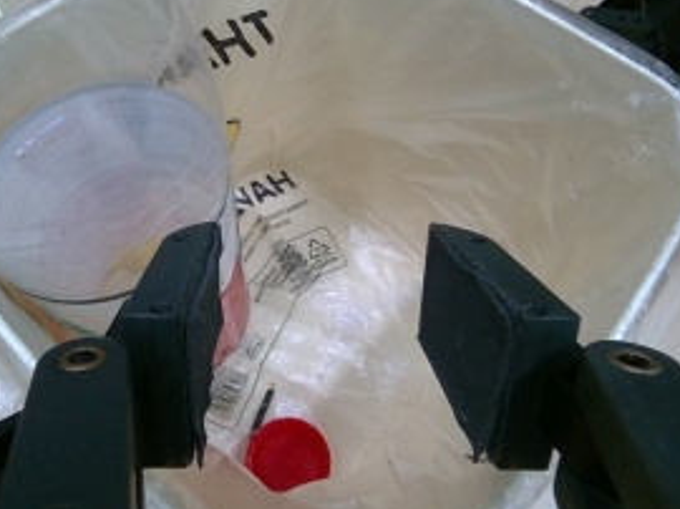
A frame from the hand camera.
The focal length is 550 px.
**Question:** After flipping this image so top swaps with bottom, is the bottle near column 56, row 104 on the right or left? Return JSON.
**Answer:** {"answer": "left"}

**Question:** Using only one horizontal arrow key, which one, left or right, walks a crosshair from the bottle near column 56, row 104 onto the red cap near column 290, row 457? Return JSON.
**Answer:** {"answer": "right"}

